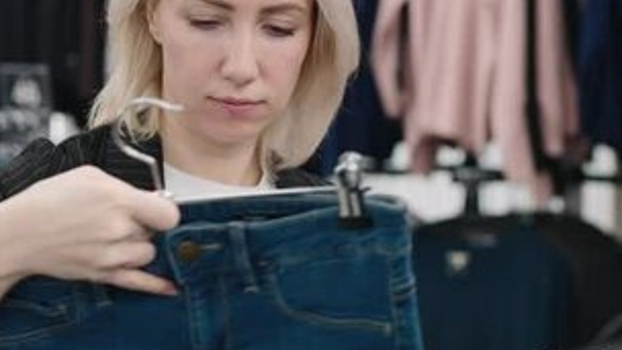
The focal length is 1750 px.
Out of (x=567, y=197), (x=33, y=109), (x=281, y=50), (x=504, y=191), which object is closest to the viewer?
(x=281, y=50)

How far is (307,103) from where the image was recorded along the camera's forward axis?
1.95 m

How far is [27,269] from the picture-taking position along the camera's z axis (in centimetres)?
143

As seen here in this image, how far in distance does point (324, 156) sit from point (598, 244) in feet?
2.29

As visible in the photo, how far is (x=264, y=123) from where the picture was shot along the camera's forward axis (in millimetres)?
1824

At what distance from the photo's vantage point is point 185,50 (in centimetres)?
177

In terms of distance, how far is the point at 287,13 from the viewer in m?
1.79

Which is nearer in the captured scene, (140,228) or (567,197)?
(140,228)

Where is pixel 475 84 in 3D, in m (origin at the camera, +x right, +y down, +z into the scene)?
(0.39, -0.21, 4.14)

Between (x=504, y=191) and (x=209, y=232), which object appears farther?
(x=504, y=191)

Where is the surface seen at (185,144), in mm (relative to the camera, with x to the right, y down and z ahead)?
(-133, -32, 1858)

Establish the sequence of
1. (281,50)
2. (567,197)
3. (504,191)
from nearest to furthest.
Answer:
(281,50) → (567,197) → (504,191)

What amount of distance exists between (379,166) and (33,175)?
9.23 ft

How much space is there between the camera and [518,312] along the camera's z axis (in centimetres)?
395

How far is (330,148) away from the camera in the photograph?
4306 mm

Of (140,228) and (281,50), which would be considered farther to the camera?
(281,50)

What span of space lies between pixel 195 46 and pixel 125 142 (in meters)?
0.16

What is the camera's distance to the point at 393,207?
1621 millimetres

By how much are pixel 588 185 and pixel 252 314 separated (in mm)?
3450

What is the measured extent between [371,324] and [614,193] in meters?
3.33

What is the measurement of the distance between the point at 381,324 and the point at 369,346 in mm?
24

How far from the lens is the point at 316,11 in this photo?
185 centimetres

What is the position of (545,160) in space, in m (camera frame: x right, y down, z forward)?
(0.55, -0.03, 4.08)
